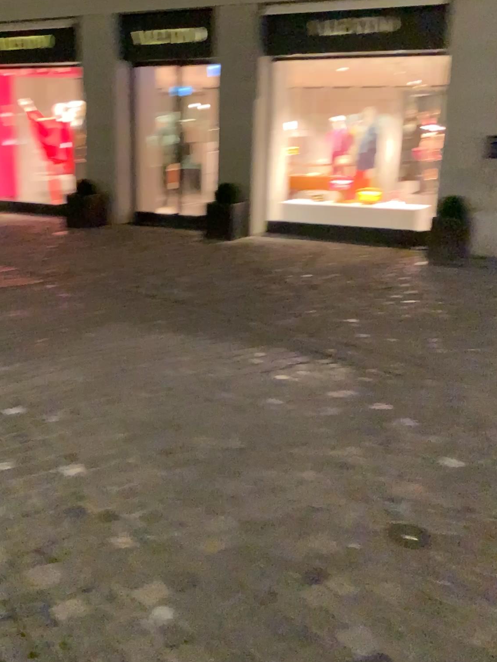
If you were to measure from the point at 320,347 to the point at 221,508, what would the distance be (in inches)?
88.1

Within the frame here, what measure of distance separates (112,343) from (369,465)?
7.12 ft

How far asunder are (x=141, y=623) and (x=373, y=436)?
62.9 inches

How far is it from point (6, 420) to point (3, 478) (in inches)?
23.8

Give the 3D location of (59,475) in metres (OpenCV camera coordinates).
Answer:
(-0.75, 0.58, 2.76)

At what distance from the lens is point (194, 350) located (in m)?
4.45

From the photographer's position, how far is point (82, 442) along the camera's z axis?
305cm

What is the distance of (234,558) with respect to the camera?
2.24 metres

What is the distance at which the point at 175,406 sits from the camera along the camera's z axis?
3.49m

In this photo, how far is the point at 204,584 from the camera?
2100mm

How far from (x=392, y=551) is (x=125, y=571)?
2.84ft

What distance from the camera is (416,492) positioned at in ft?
8.91

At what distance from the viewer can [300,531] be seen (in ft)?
7.88

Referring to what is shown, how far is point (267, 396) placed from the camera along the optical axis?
3.69m

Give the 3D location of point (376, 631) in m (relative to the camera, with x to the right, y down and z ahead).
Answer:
(0.35, 0.82, 1.94)

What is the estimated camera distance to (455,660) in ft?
6.03

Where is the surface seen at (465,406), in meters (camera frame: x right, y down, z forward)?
(1.12, 0.39, 3.65)

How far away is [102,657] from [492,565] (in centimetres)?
124
